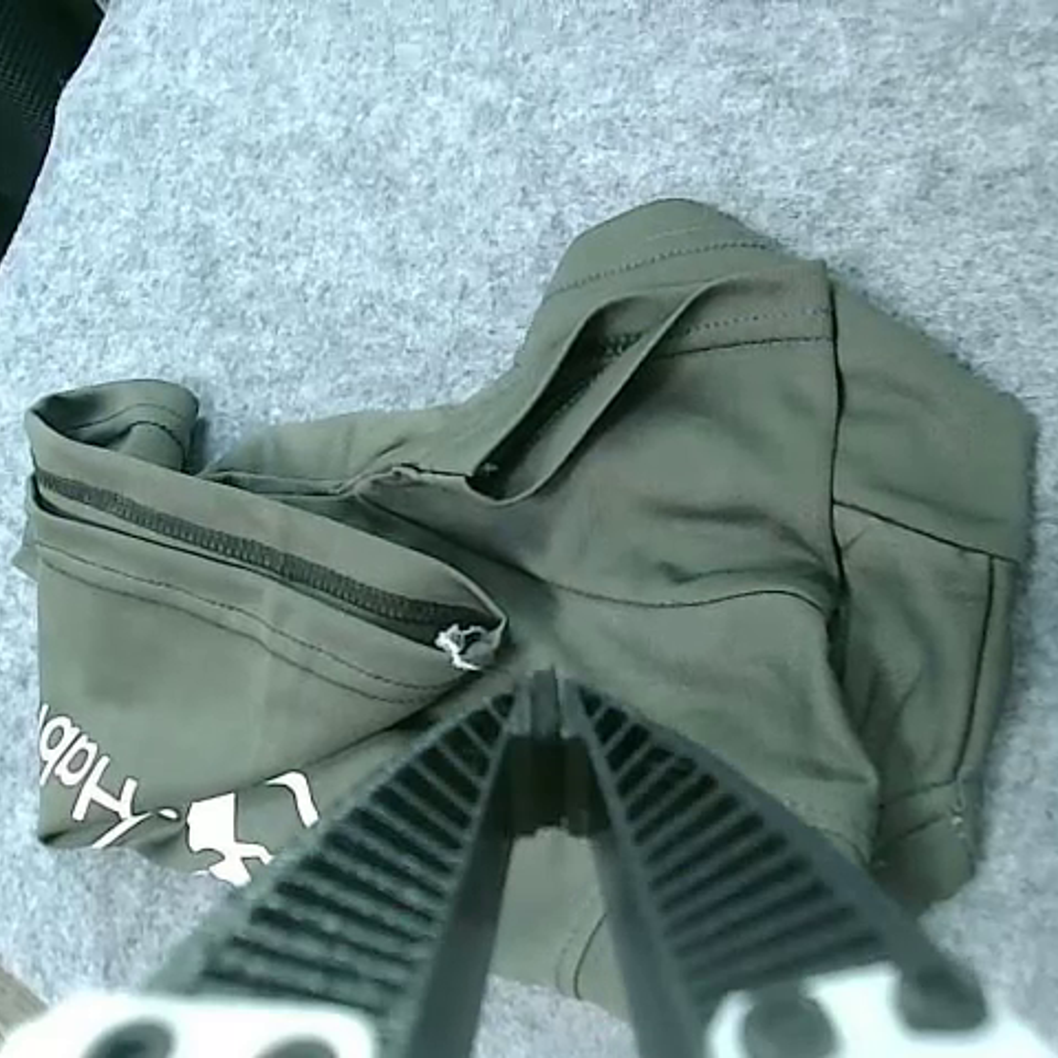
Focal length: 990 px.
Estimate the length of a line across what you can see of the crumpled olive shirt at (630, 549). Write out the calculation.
Physical size: about 26.0 cm
Endpoints: (28, 526), (1026, 565)
Size in the image = sqrt((1026 - 28)^2 + (565 - 526)^2) = 999 px
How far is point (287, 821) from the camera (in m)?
0.251
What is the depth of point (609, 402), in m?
0.247
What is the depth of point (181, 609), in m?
0.263
